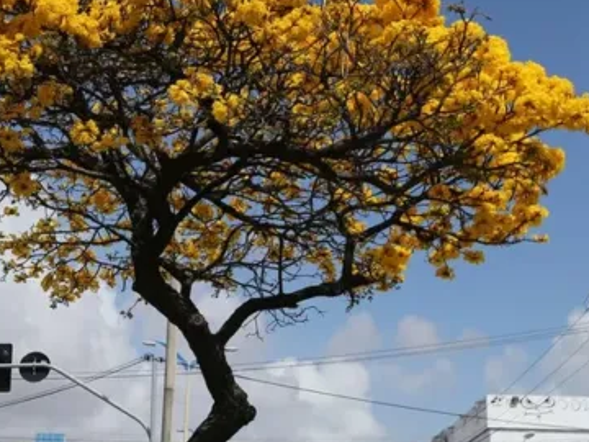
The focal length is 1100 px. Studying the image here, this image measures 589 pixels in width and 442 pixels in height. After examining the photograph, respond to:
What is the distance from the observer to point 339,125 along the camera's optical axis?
28.6ft

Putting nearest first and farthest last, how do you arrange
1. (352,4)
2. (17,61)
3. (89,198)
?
(17,61) → (352,4) → (89,198)

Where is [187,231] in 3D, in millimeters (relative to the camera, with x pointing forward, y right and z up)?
(11189, -1095, -108)

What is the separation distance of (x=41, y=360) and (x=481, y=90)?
13218mm

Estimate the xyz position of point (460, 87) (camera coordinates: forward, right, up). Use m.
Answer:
(8.51, 1.25, 1.01)

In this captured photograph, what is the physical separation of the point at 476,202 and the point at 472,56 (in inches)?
52.1

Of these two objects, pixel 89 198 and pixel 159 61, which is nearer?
pixel 159 61

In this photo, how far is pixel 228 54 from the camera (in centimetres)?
833

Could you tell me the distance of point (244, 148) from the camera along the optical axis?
850 centimetres

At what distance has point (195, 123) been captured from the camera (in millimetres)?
8516

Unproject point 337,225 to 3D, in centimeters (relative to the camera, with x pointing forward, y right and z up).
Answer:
(961, 37, -4)

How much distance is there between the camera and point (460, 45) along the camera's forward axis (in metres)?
8.38

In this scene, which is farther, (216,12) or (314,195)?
(314,195)

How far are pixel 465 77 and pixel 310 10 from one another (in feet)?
4.21

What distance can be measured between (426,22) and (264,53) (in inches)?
53.2

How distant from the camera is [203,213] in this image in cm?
1088

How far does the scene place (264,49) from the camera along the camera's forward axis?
27.6 feet

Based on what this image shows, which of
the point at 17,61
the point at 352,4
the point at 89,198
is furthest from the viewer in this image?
the point at 89,198

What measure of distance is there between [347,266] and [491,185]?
1.39 meters

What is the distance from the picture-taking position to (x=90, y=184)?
1068 cm

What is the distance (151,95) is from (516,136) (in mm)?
2881

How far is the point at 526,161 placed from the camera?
8.87 meters
